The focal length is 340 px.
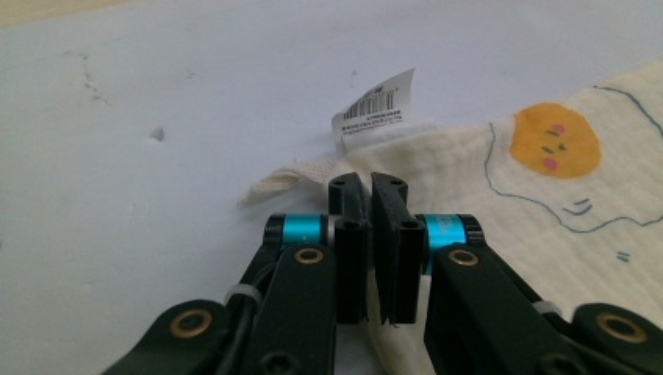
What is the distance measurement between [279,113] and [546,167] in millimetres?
107

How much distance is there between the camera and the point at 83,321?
9.9 centimetres

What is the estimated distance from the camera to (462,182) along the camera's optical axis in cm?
12.4

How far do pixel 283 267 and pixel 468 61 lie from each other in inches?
5.44

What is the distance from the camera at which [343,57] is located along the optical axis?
0.157 m

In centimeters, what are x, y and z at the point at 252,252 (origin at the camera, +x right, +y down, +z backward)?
(-2.6, 2.1, -11.0)

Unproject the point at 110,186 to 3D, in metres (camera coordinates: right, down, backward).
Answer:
(-0.080, 0.000, -0.121)

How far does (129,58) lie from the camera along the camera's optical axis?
154mm

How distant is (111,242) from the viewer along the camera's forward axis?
111 mm

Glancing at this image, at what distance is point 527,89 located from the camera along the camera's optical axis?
14.9 cm

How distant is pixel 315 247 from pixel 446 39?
0.138 metres

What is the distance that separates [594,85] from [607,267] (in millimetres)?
88

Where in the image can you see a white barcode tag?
(372, 110)

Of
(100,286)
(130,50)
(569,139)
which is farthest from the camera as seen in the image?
(130,50)

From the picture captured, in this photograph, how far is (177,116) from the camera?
13.8 centimetres

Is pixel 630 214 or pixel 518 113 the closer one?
pixel 630 214

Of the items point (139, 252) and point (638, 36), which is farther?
point (638, 36)

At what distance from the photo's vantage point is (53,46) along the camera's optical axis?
0.516 feet
